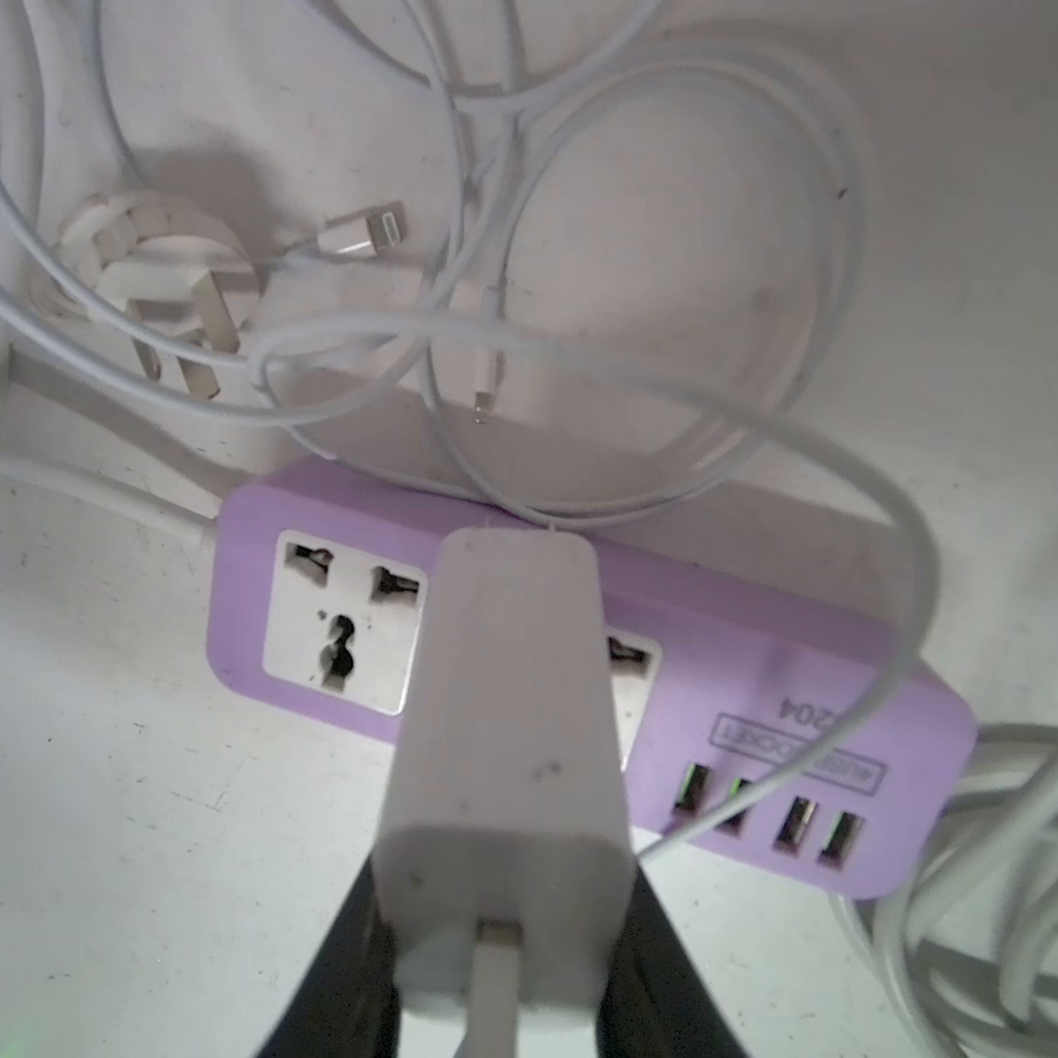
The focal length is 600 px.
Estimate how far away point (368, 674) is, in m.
0.130
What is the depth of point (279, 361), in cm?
14.5
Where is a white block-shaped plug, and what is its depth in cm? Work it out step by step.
Pixel: (500, 846)
Endpoints: (393, 769), (621, 772)
Apparent size = √((621 - 393)² + (772 - 769)²) = 228 px
Actual size ≈ 2.6 cm
Distance from the camera = focal length × actual size / apparent size = 600 × 2.6 / 228 = 6.8 cm
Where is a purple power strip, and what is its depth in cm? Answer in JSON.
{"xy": [771, 659], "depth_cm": 11.6}
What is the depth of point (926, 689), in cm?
11.5
